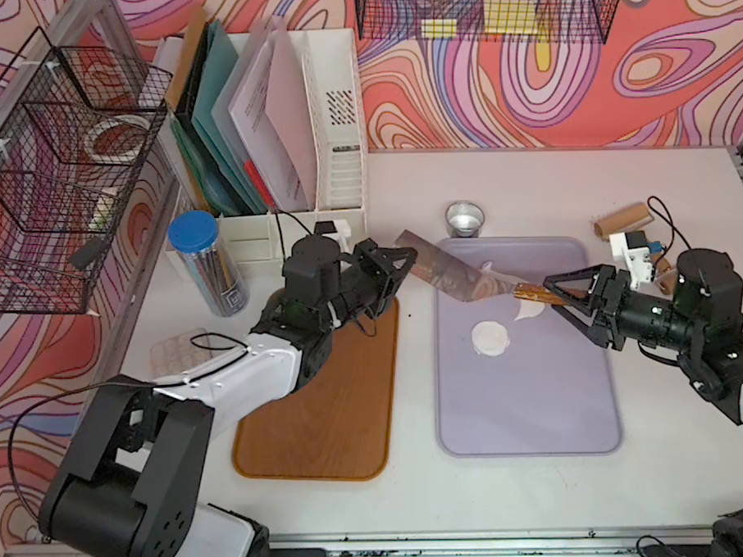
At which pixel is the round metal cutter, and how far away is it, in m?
(463, 217), 1.113 m
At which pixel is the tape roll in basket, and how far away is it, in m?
(92, 138), 0.878 m
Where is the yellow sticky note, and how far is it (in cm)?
(501, 15), 91.7 cm
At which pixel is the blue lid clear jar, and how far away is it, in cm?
(211, 268), 89.3 cm
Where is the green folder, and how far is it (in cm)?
(233, 193), 97.4 cm
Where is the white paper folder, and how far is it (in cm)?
(270, 113), 85.9 cm
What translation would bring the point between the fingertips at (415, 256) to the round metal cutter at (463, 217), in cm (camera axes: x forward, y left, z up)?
24.0, -8.1, 5.4
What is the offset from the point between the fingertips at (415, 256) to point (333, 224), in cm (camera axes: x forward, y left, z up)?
-2.3, 11.5, 4.7
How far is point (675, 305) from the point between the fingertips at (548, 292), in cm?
16.7
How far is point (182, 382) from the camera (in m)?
0.513
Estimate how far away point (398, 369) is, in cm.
92.9
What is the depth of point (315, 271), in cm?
66.8
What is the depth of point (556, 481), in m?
0.835
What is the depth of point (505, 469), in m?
0.841
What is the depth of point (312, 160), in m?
1.074
